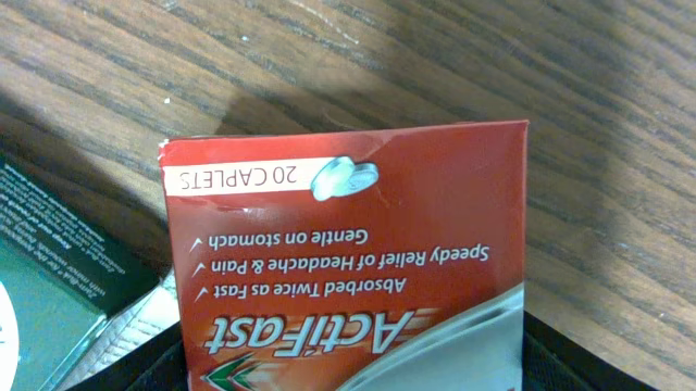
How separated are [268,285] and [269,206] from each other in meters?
0.015

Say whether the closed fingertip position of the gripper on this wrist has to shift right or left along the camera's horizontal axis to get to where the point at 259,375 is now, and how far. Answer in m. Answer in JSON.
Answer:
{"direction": "left", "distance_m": 0.017}

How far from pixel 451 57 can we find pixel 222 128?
6.4cm

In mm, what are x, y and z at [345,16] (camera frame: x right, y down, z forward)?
(-2, -47, 91)

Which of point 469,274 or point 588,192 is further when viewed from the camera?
point 588,192

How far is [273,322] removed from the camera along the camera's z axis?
67 mm

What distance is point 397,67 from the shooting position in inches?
3.67

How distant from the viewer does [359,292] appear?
0.218 ft

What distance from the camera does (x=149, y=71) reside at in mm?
91

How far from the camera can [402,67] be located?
0.093 meters

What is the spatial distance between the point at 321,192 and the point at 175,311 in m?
0.065

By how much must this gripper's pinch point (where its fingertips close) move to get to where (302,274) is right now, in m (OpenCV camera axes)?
(-0.008, -0.019, -0.030)

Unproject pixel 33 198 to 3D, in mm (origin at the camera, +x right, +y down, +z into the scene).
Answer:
(-77, 0, 85)

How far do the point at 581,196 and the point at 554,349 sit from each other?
5.1 centimetres

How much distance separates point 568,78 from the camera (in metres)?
0.096

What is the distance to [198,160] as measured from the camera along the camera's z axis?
0.204ft

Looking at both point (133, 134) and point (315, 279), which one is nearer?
point (315, 279)

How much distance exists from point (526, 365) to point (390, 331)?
0.032 m

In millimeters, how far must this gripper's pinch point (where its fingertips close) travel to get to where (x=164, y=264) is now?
52

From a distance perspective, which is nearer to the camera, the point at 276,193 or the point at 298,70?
the point at 276,193

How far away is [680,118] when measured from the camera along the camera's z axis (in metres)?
0.098

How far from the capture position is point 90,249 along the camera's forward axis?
0.086 m

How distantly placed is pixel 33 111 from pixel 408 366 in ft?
0.364

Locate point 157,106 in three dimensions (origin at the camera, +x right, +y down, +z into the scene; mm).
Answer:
(-51, -23, 92)
